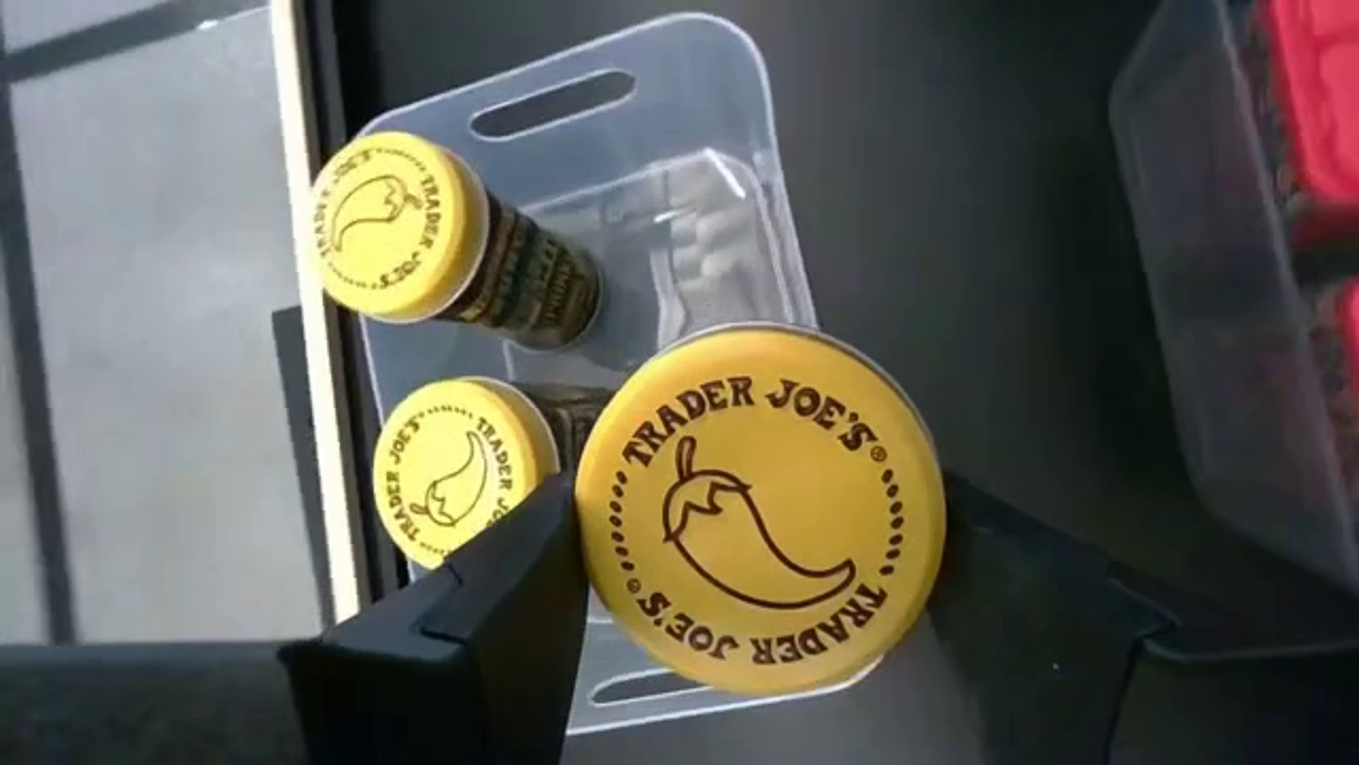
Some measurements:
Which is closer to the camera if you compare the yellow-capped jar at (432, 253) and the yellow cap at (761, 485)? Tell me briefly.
the yellow cap
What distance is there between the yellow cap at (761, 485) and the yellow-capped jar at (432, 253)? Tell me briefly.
Close to 127 mm.
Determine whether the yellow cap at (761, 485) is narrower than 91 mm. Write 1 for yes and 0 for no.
1
